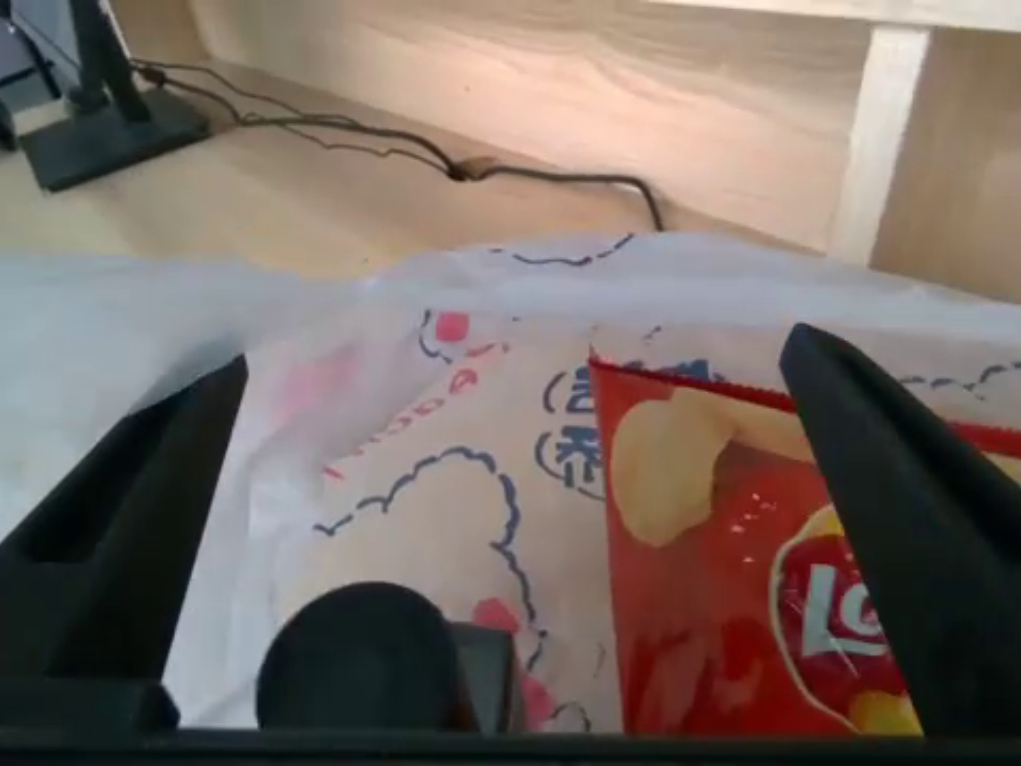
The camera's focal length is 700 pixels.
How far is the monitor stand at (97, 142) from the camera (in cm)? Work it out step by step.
Actual size ≈ 17.0 cm
Edge pixels: (32, 165), (195, 108)
Size in the image = √((195 − 32)² + (165 − 108)²) = 173 px
Depth = focal length × actual size ÷ size in the image = 700 × 17.0 ÷ 173 = 68.8 cm
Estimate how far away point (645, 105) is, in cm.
43.3
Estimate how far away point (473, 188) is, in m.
0.546
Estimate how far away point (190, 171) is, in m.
0.645
